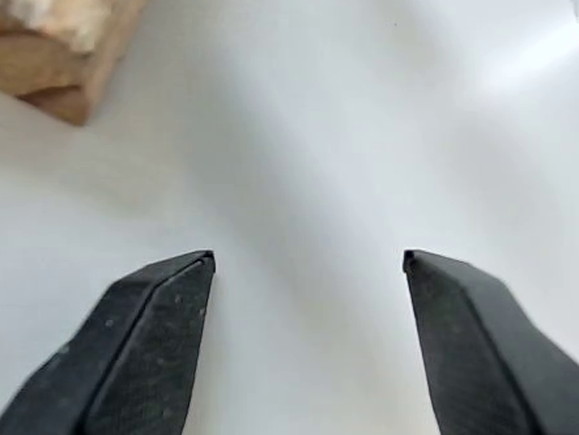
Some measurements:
sensor-to-surface at (349, 248) distance: 0.13 meters
the surface at (169, 251) z-depth: 0.10 meters
depth of the surface at (413, 12): 0.20 meters
the surface at (296, 46) camera distance: 0.14 meters
